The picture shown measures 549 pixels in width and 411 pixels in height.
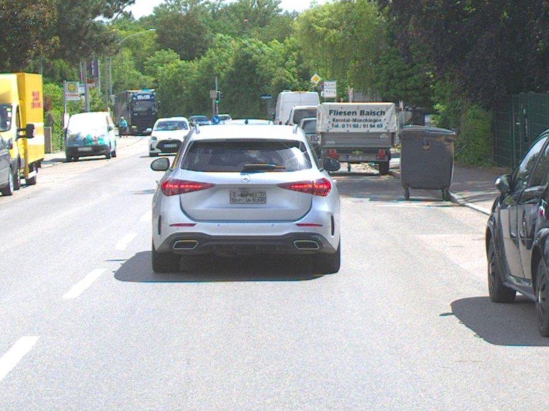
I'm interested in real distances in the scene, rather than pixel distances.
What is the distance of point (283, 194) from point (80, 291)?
206 centimetres

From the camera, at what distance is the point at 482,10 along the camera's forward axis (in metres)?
44.8

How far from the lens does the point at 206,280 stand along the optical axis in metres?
18.3

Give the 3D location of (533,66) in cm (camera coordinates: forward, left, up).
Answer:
(4204, -553, 296)

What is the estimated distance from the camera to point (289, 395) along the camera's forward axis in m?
10.7

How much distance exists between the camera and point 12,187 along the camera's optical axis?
39.3 meters

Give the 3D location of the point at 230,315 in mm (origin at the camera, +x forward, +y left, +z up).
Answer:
(15008, 332, -836)

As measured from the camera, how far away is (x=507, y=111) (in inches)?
1781

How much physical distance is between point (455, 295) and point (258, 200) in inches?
86.3

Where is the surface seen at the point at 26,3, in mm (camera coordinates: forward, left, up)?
(64890, 8207, 6620)

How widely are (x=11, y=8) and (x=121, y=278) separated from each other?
47040 mm

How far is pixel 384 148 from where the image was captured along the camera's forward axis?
4888 centimetres

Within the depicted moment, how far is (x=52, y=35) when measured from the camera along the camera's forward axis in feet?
213

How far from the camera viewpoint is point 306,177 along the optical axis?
17.7 meters

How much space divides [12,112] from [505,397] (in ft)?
122

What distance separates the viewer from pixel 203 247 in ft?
57.8

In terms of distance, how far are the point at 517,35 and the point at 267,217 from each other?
2623 centimetres
